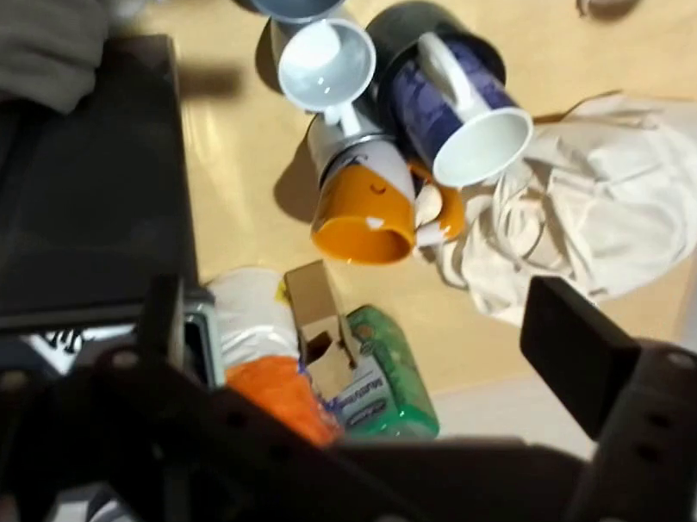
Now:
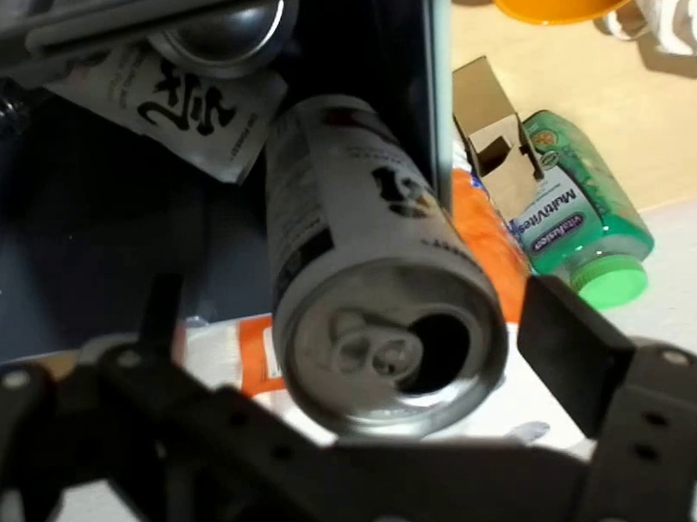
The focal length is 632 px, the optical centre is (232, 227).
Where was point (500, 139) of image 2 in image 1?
[325, 332]
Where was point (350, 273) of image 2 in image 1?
hidden
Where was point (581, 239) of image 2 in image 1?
[384, 420]
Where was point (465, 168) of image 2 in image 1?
[294, 355]
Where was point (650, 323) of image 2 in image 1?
hidden
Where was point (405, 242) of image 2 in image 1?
hidden
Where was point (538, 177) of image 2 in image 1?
[352, 366]
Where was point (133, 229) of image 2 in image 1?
hidden
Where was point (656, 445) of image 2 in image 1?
on the gripper
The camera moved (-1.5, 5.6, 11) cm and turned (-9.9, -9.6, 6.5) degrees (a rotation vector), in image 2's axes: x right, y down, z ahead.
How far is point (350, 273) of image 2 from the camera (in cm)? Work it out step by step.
Same point in image 1: hidden, so can't triangulate
Depth ≈ 15.1 cm
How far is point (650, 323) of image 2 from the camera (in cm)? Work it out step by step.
Same point in image 1: hidden, so can't triangulate
Depth ≈ 70.6 cm
